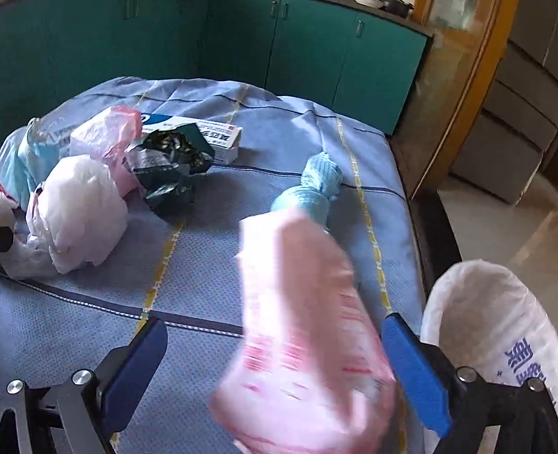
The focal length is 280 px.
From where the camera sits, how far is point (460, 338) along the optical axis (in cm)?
30.5

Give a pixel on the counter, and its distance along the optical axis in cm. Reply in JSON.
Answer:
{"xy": [53, 332], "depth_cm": 12.2}

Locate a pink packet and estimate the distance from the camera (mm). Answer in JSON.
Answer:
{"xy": [308, 355], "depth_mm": 99}

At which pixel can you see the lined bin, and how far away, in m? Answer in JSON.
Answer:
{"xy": [503, 332], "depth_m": 0.263}

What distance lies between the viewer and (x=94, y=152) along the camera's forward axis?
0.572 feet

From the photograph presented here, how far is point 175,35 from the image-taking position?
1.091 m

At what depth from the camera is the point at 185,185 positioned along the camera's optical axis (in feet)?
0.615

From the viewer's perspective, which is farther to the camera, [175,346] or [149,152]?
[149,152]

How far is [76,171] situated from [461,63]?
133.6 cm

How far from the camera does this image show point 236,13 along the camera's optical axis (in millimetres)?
1270

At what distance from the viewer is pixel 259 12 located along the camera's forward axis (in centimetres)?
125.6

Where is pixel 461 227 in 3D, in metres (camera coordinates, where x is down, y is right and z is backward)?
(-0.009, 0.913, -1.190)

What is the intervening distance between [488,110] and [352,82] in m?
0.855

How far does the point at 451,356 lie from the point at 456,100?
1.042 m

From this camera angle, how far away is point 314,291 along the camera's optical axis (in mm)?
125

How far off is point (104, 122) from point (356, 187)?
24.6 centimetres

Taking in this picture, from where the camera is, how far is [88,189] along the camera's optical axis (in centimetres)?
13.6

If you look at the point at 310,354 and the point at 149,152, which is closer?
the point at 310,354

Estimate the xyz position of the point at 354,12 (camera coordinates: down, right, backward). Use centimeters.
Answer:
(-119.1, 41.6, -117.2)

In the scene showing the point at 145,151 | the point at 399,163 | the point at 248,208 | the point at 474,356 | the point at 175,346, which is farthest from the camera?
the point at 399,163
